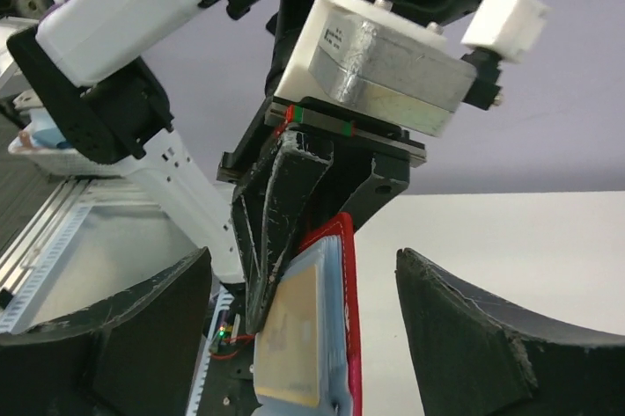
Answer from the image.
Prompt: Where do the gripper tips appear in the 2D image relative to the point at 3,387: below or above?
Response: above

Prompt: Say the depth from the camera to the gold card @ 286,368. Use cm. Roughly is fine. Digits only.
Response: 17

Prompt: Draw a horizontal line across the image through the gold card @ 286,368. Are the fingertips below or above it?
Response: above

